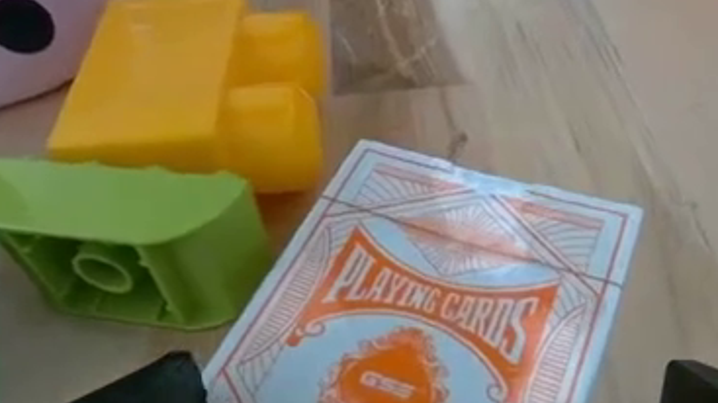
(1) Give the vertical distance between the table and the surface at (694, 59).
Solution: Its height is 0.0 cm.
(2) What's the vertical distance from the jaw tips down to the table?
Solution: I'd estimate 2.1 cm.
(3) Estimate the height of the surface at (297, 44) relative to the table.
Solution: Its height is 2.6 cm.
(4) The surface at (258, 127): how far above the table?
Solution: Its height is 2.6 cm.
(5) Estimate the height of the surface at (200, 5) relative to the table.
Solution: Its height is 3.3 cm.
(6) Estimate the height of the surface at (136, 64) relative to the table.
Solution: Its height is 3.3 cm.
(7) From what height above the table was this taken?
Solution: It's 12.0 cm up.
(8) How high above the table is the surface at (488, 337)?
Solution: It's 1.9 cm up.
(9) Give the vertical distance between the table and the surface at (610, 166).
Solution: It's 0.0 cm up.
